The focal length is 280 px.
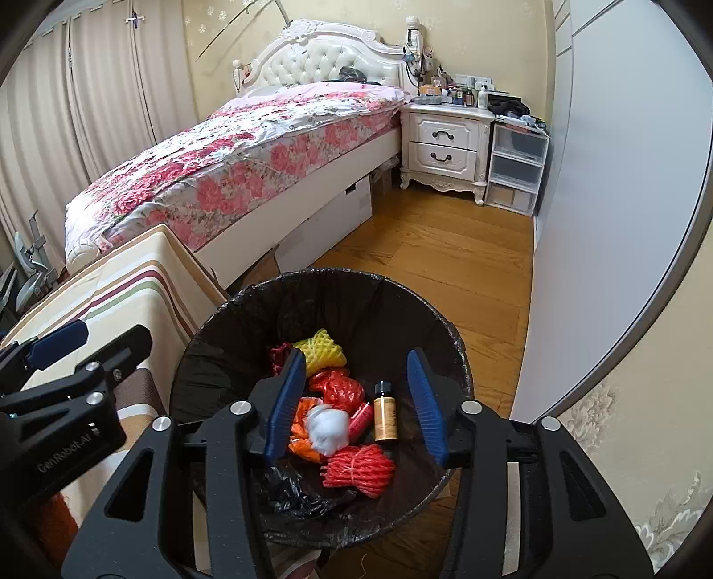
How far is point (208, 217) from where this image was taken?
2.126 feet

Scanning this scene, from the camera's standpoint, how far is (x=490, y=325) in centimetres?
89.6

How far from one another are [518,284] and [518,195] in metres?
0.684

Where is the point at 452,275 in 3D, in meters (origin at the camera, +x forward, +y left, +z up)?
(1.093, -0.395, 0.048)

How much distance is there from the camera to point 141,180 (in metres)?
0.524

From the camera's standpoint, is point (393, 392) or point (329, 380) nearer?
point (393, 392)

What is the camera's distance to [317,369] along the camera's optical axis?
1.047ft

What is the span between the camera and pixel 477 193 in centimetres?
146.0

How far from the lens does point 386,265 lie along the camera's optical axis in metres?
1.171

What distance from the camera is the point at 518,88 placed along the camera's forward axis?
118.0cm

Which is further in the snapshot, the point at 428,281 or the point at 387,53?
the point at 387,53

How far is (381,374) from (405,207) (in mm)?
1356

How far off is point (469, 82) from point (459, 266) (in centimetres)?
130.9

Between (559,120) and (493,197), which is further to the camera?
(493,197)

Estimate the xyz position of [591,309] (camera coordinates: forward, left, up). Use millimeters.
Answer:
(355, -414, -40)

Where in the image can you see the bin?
(446, 339)

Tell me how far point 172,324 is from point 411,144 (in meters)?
1.589

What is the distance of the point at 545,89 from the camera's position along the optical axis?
1077 millimetres
